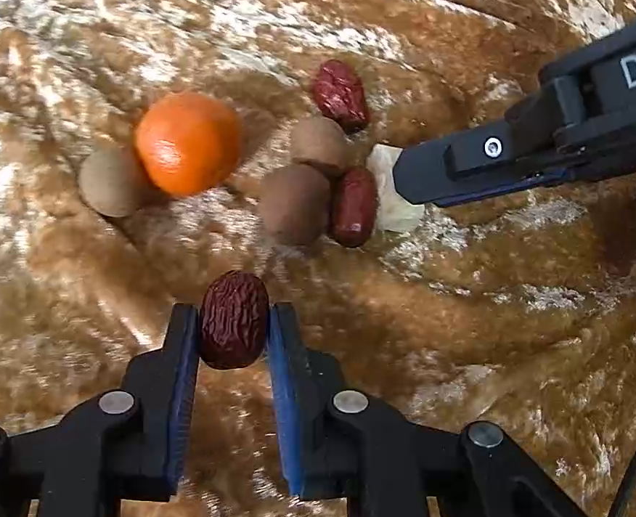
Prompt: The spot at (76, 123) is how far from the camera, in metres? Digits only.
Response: 0.139

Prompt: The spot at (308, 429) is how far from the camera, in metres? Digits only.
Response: 0.081

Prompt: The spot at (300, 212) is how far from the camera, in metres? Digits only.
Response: 0.140

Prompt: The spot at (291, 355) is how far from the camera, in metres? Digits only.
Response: 0.101

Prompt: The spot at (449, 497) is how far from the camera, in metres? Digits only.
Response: 0.075

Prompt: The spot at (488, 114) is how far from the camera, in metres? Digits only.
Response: 0.186

